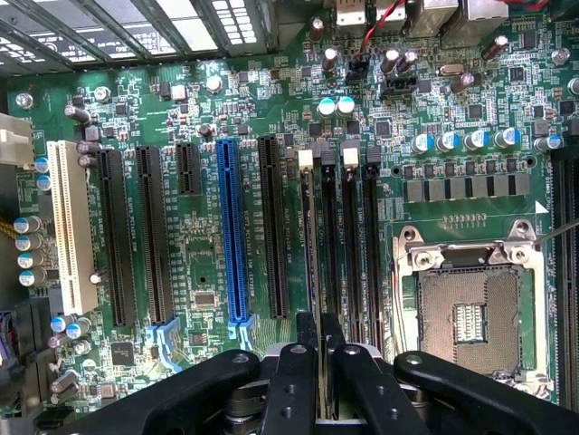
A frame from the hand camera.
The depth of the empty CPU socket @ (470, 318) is 17.9 centimeters.
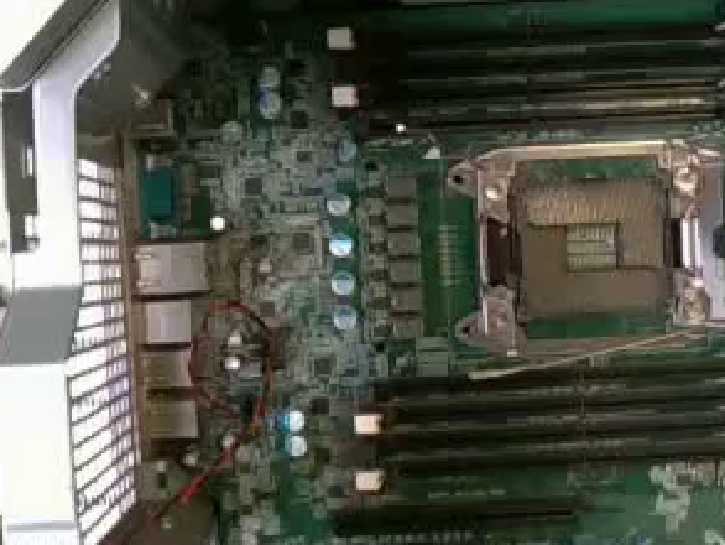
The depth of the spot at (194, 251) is 33.0 centimeters.
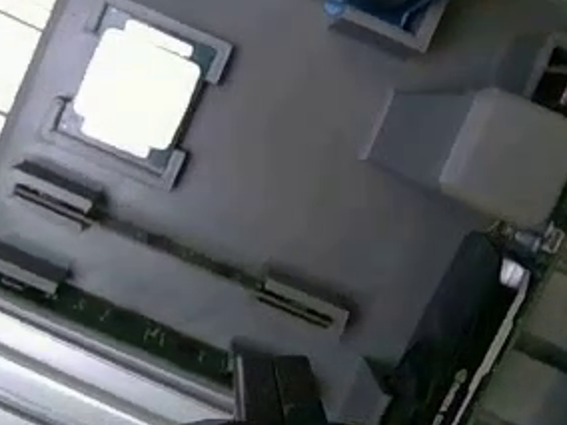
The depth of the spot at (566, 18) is 33.2 centimeters.
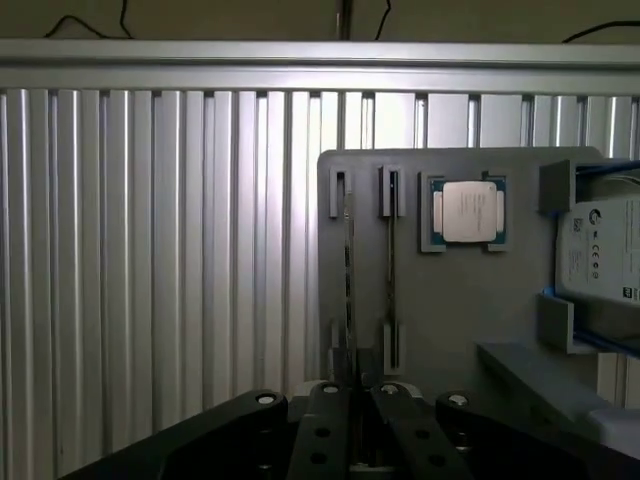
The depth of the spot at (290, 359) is 30.2 centimeters.
